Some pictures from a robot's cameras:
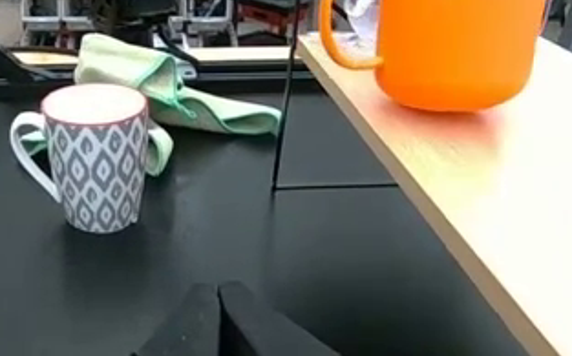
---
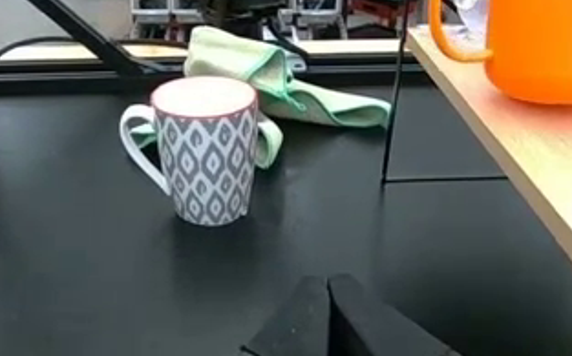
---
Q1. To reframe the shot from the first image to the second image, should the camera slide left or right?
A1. left

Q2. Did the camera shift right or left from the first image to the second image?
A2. left

